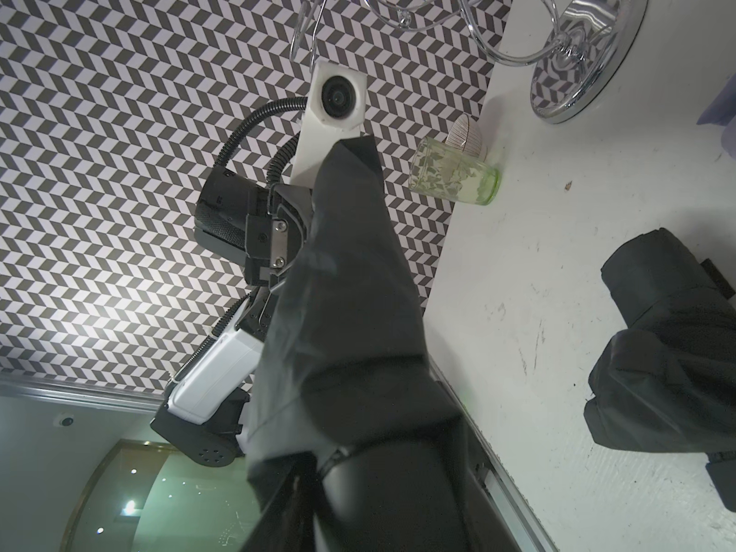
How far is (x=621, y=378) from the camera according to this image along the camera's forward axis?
14.3 cm

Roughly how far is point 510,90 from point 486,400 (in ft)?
1.501

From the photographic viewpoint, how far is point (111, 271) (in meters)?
0.613

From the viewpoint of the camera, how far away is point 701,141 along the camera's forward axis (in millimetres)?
243

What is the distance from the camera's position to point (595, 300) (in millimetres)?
298

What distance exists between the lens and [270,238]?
8.37 inches

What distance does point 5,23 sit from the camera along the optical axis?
0.487m

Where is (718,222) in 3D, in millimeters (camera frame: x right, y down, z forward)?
(243, -35, 224)

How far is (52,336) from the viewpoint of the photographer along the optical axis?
629 millimetres

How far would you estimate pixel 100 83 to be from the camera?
1.736 feet

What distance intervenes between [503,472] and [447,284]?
0.309m

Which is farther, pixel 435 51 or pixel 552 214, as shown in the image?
pixel 435 51

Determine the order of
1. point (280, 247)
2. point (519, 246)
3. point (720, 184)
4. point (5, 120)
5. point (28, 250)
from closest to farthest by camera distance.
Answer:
point (280, 247), point (720, 184), point (519, 246), point (5, 120), point (28, 250)

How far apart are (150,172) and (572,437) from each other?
0.746 metres

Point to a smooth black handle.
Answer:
(392, 497)

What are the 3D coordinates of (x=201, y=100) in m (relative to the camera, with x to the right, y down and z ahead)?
(-0.307, -0.299, 0.564)

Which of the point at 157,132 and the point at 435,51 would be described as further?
the point at 435,51

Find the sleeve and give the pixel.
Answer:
[344,334]

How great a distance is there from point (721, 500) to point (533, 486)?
171 mm
